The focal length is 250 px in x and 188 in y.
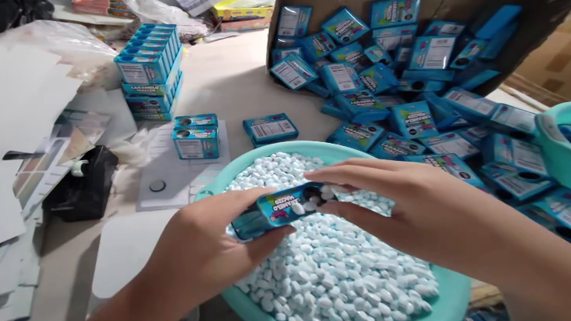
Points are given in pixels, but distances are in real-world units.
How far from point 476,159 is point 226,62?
737 mm

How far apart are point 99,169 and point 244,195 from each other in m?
0.318

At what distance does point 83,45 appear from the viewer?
1.426ft

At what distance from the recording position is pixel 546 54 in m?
1.199

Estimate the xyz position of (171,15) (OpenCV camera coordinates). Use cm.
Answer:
(-33.7, -58.0, 61.6)

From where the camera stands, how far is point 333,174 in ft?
0.677

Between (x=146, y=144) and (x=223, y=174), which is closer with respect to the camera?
(x=223, y=174)

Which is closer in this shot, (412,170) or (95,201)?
(412,170)

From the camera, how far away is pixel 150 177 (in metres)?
0.440

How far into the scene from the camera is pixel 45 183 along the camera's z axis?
12.94 inches

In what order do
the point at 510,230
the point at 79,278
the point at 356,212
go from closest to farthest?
the point at 510,230
the point at 356,212
the point at 79,278

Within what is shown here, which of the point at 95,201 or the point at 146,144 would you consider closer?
the point at 95,201

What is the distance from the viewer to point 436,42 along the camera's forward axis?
591mm

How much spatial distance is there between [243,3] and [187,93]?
1.877ft

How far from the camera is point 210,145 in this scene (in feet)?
1.421

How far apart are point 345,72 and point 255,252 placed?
54.8 centimetres

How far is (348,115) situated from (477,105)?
0.288m

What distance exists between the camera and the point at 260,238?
233 millimetres

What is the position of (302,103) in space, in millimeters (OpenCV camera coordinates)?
(43, -191, 633)

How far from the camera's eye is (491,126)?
0.612 meters

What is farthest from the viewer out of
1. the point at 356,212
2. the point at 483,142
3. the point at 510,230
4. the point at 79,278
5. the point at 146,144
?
the point at 483,142

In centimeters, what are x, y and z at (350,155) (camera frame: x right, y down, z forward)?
(10.4, -1.5, 45.7)

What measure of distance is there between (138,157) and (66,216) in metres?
0.163
